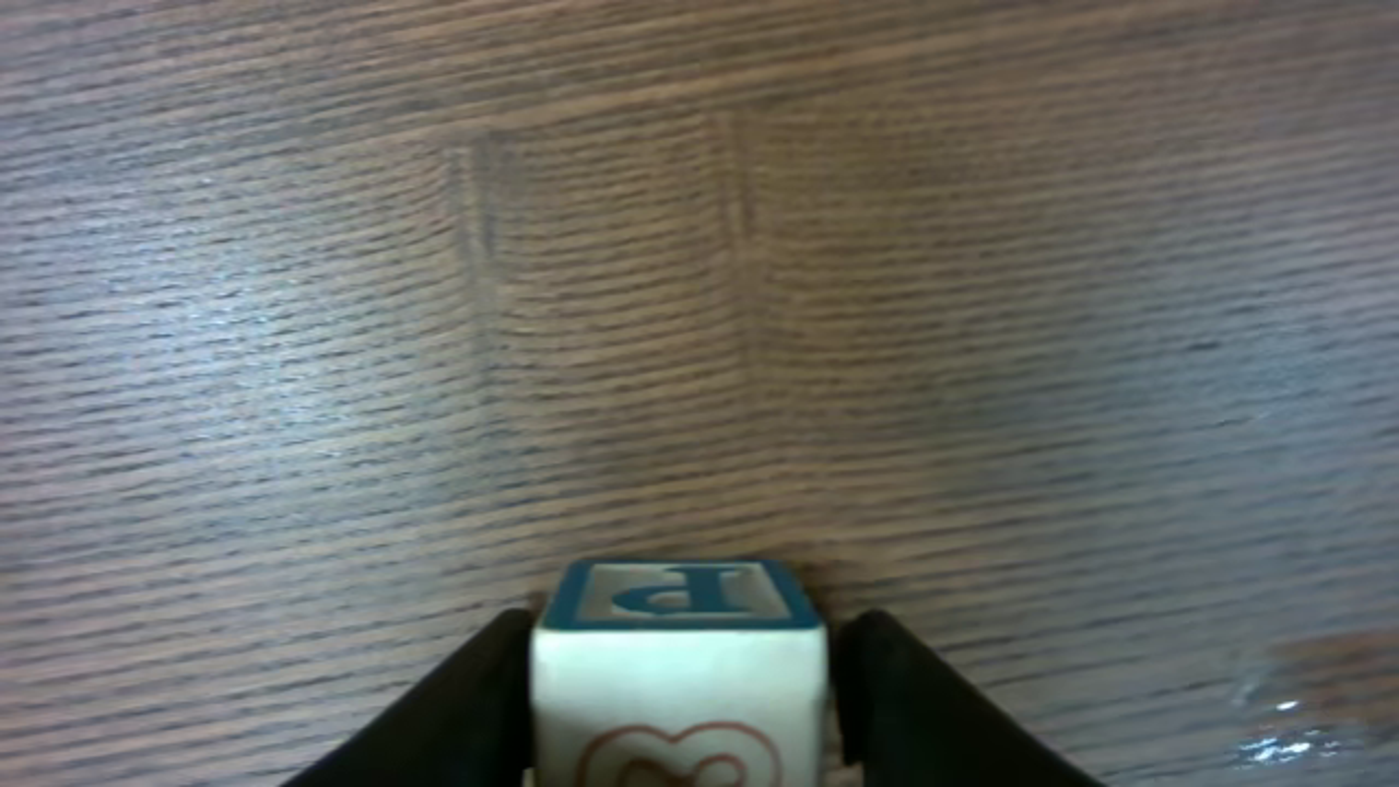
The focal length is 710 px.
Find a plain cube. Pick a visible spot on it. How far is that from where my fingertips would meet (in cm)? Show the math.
Where the fingertips would meet: pixel (696, 646), depth ≈ 9.5 cm
Plain cube: pixel (678, 678), depth ≈ 7.2 cm
Forward = object depth − fingertip depth = 7.2 − 9.5 = -2.3 cm
Right of the fingertips ≈ -0.2 cm
Down from the fingertips ≈ -0.5 cm
Distance = √(forward² + right² + down²) = √((-2.3)² + (-0.2)² + (-0.5)²) = 2.4 cm
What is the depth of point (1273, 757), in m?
0.106
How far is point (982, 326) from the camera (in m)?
0.102
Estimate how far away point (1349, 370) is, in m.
0.105
